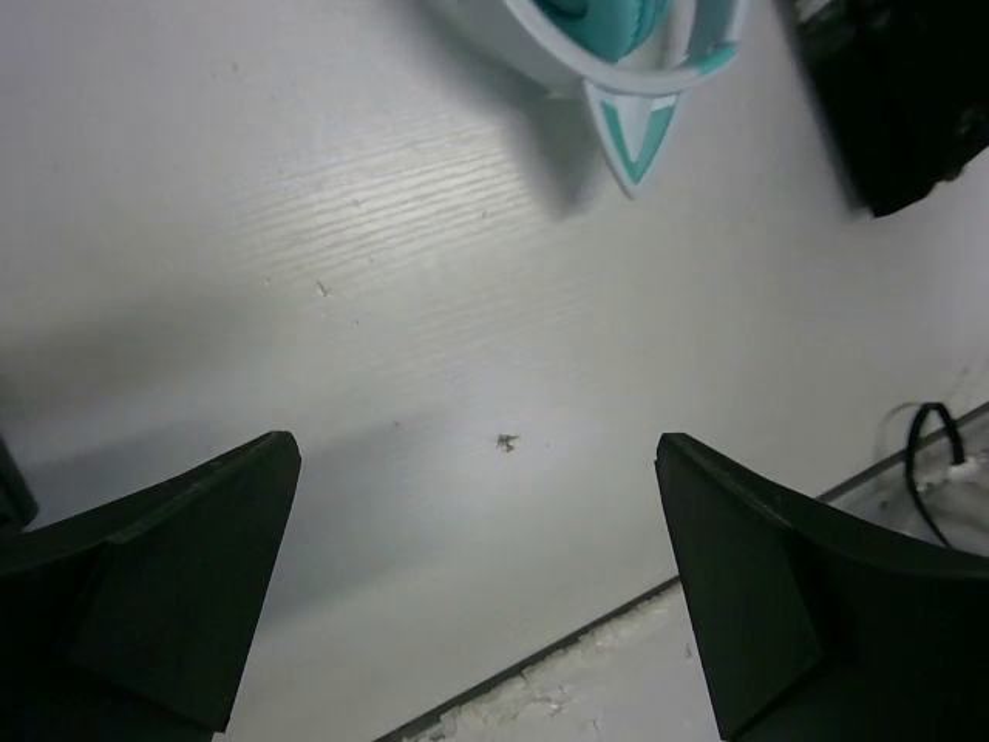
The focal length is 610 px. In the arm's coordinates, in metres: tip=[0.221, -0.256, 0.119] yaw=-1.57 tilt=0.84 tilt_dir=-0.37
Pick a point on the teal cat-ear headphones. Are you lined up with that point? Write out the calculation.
Teal cat-ear headphones: at (609, 30)
Spot straight below the gripper: (381, 388)
Offset right in the picture ≈ 0.077 m
Offset up in the picture ≈ 0.136 m
Picture right, in the arm's axes = (cos(yaw), sin(yaw)) = (cos(-1.57), sin(-1.57)) = (0.001, -1.000)
Picture up, in the arm's axes = (-sin(yaw), cos(yaw)) = (1.000, 0.001)
Move = offset right × picture right + offset up × picture up = 0.077 × (0.001, -1.000) + 0.136 × (1.000, 0.001) = (0.136, -0.077) m
Goal = tip + move = (0.221, -0.256) + (0.136, -0.077) = (0.357, -0.333) m
Distance to move = √(0.136² + (-0.077)²) = 0.156 m
Lined up (within 0.02 m)? 0.156 ≥ 0.02, so no
